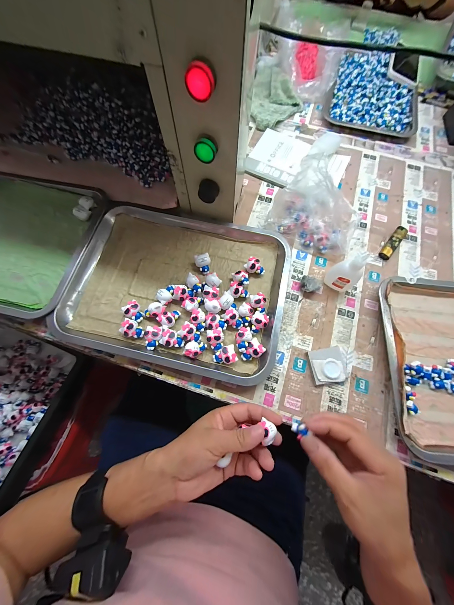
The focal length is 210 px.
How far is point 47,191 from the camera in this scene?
0.408 metres

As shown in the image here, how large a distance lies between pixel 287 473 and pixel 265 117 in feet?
2.351

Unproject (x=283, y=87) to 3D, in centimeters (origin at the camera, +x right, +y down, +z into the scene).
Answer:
(13.1, -49.9, 49.2)

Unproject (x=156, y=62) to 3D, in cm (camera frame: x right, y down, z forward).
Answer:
(-7.0, -23.7, 21.0)

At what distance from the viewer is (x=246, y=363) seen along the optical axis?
32.2 cm

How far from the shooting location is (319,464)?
21.0 cm

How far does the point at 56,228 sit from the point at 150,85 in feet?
0.974

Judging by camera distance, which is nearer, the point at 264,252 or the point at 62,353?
the point at 264,252

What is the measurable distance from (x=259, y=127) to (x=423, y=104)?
41.0cm

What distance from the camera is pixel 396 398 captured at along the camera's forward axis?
296 millimetres

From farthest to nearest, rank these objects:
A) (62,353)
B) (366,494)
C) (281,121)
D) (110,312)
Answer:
(62,353), (281,121), (110,312), (366,494)

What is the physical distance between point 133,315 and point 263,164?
39.7cm

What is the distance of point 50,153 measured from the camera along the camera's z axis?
0.440 metres

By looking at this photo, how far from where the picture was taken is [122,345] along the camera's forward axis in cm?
31.7

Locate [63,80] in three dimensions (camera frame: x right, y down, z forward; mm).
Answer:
(-325, -442, 422)

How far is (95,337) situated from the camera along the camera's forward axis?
32.6cm

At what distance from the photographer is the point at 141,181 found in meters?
0.415

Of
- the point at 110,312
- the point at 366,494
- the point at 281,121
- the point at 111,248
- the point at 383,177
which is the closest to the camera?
the point at 366,494

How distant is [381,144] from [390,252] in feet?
0.947

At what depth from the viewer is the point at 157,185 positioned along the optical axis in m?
0.416

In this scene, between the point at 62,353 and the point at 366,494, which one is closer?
the point at 366,494

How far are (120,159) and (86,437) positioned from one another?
2.192 feet
